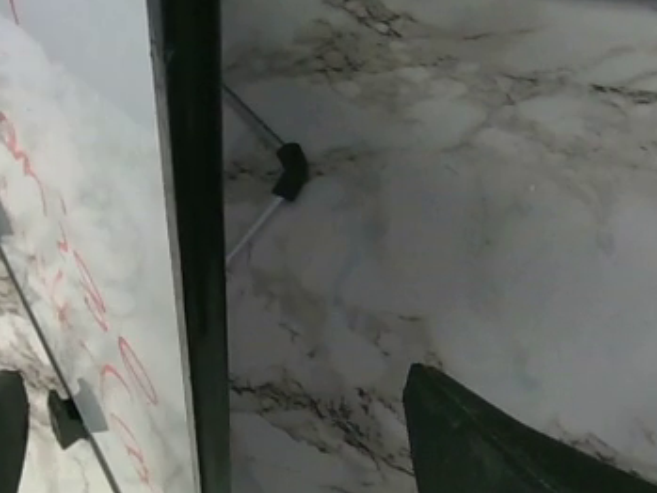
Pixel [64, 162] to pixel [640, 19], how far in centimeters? roughly 21.0 centimetres
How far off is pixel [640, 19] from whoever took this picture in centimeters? roughly 26.4 centimetres
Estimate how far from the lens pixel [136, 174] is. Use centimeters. roughly 9.1 centimetres
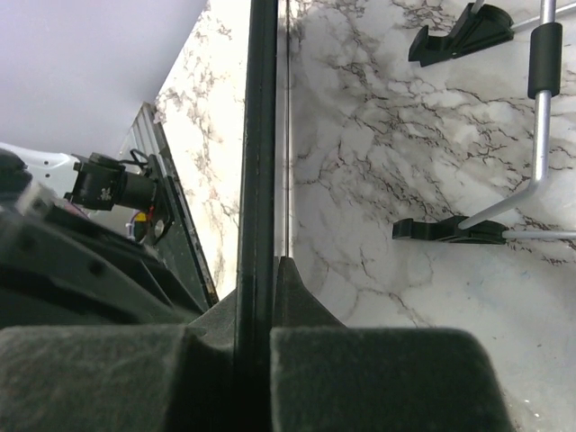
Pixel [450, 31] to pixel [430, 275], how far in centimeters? roughly 20.4 centimetres
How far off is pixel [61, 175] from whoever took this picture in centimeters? roughly 51.1 centimetres
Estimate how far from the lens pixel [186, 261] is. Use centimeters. roughly 52.5 centimetres
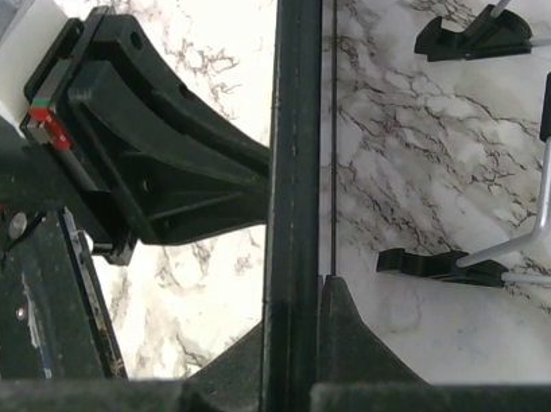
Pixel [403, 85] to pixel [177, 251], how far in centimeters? roughly 22.8 centimetres
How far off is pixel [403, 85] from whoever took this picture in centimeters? roughly 37.0 centimetres
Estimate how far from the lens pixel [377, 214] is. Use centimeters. roughly 35.1 centimetres
